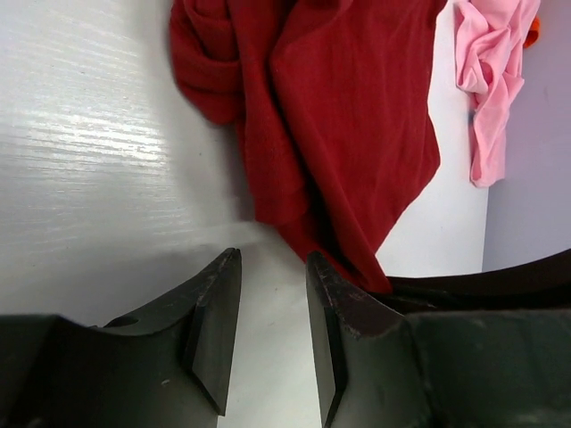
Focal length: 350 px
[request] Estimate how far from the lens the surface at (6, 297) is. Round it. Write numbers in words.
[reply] ten centimetres
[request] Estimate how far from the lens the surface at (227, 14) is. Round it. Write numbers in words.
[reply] twelve centimetres
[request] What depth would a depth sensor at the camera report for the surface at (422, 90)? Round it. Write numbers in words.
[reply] twenty-seven centimetres
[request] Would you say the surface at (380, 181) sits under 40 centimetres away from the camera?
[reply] yes
